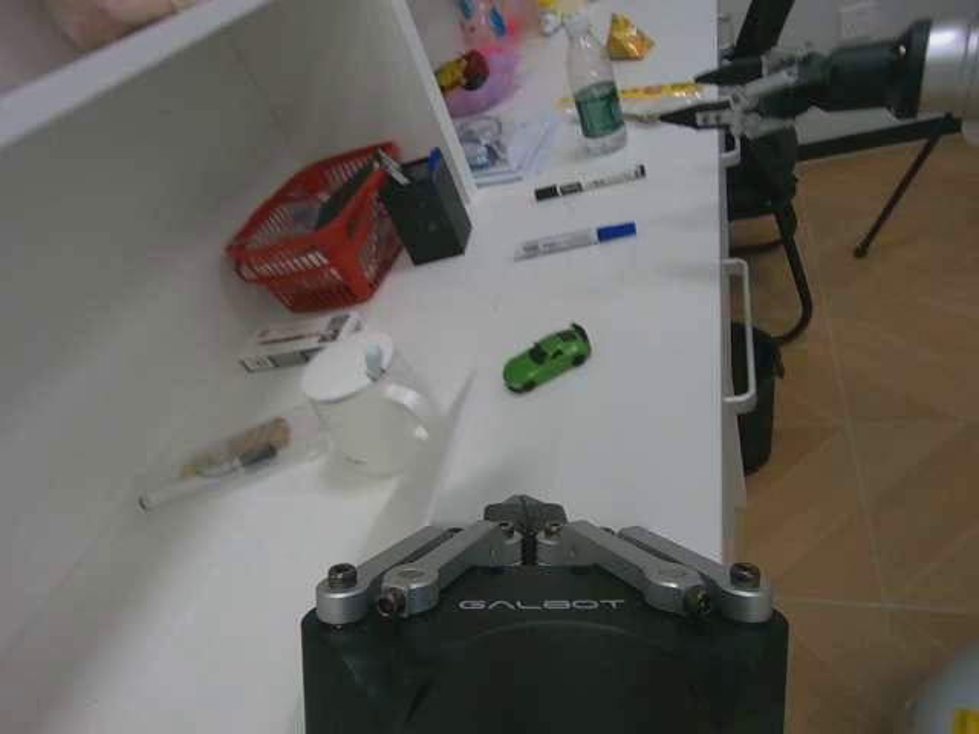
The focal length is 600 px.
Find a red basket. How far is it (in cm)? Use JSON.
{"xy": [331, 266], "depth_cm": 70.1}
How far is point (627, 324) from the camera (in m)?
0.554
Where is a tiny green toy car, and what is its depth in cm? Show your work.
Position in the image: (562, 350)
Endpoints: (503, 380), (588, 338)
Span in pixels = √((588 - 503)² + (380 - 338)²) = 95 px
Real span ≈ 8.3 cm
Depth = focal length · real span / span in pixels = 600 · 8.3 / 95 = 52.4 cm
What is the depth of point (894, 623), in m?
0.961
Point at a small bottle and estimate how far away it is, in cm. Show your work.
Position in the image: (589, 68)
Endpoints: (571, 87), (614, 78)
Span in pixels = √((614 - 571)² + (87 - 78)²) = 44 px
Real span ≈ 5.7 cm
Depth = focal length · real span / span in pixels = 600 · 5.7 / 44 = 77.7 cm
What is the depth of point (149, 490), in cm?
61.2
